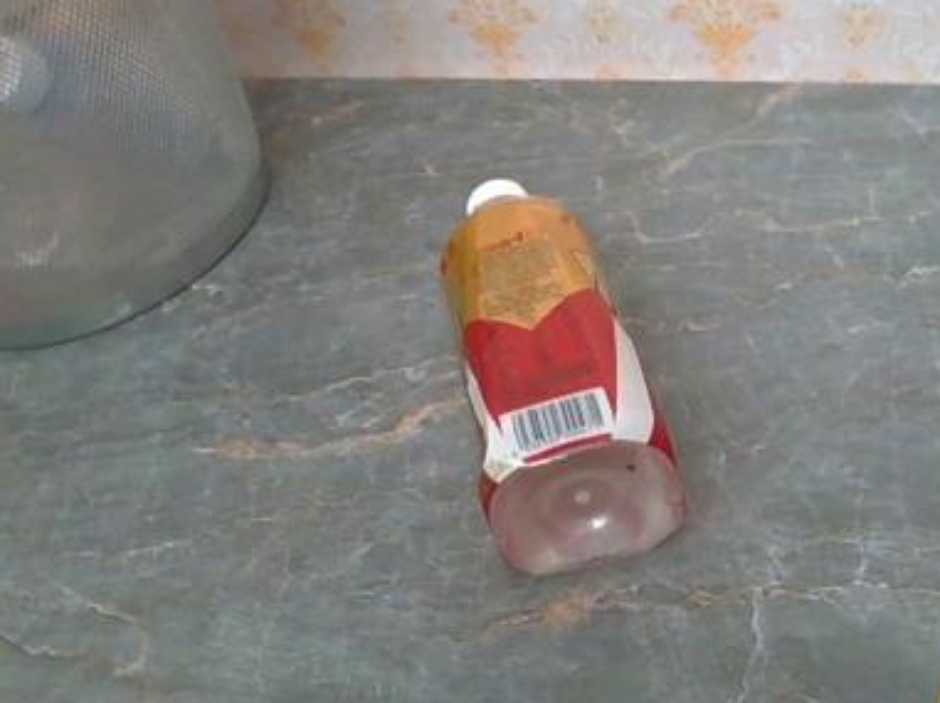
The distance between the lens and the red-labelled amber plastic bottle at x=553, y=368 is 314 mm.
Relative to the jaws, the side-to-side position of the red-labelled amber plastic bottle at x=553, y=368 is 30 mm to the right.
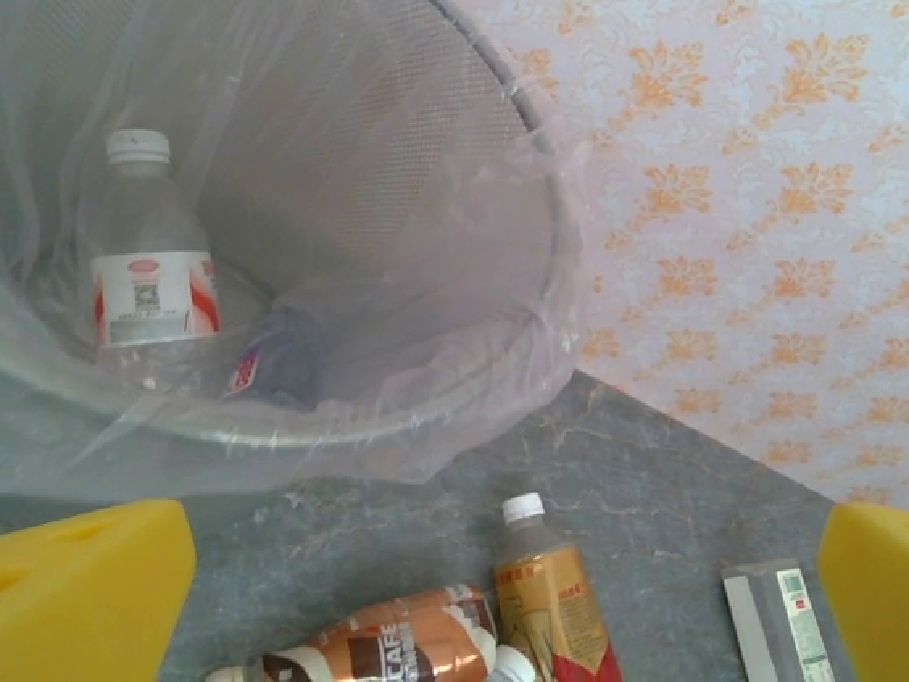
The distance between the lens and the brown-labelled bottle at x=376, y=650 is 360 mm.
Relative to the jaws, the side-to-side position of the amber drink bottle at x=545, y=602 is 29 mm to the right.
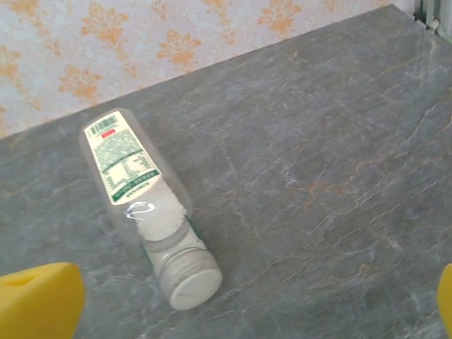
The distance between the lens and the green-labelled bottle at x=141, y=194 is 269 mm.
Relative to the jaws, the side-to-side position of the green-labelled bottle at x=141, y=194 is 89 mm to the left.
